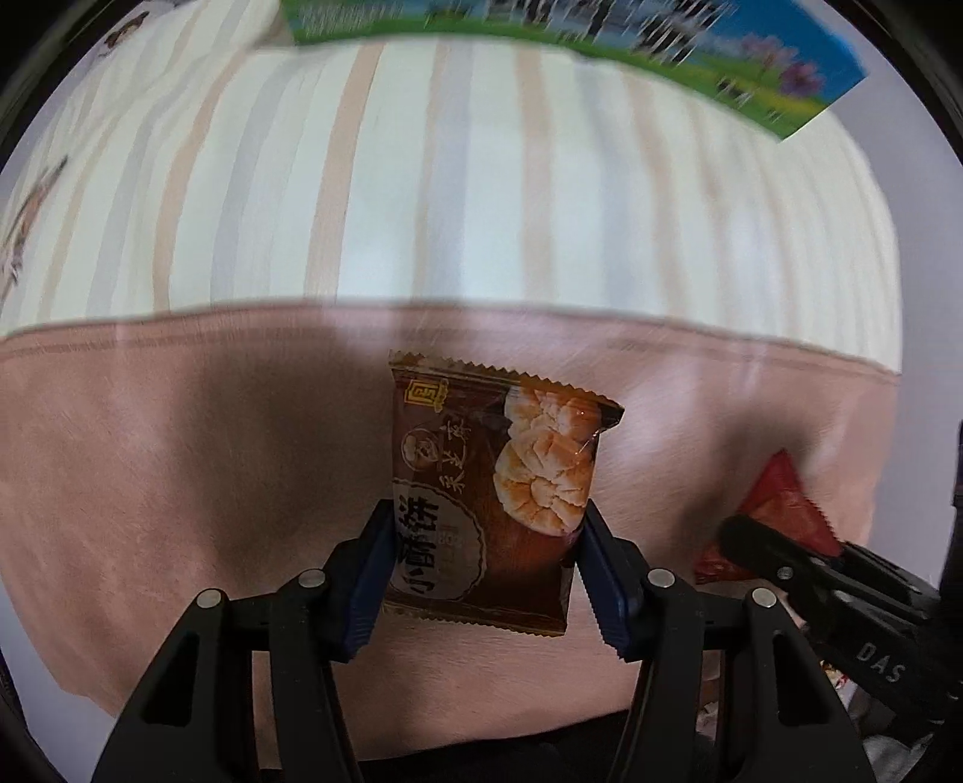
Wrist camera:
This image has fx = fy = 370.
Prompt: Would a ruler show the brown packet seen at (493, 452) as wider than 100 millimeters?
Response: no

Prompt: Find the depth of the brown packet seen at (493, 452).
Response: 90 millimeters

